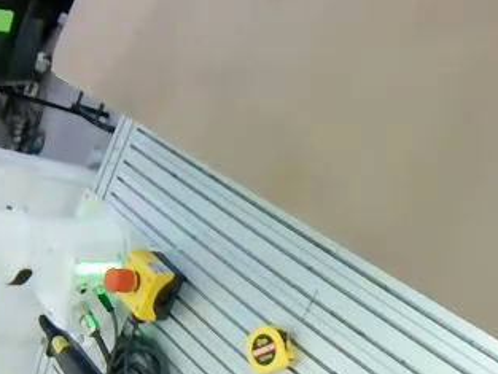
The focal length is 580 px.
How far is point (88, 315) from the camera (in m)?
0.85
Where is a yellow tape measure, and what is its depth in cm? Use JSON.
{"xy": [269, 350], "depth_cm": 69.9}
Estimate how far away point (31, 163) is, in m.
1.86
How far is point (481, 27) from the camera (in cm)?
45.8
